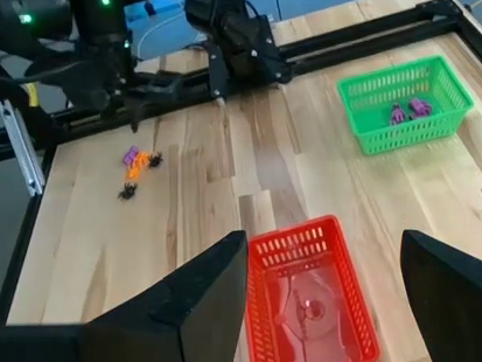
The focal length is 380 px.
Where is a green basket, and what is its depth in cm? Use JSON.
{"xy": [423, 79], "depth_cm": 54.9}
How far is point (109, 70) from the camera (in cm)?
45.5
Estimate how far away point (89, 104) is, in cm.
46.1
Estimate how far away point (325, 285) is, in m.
0.422
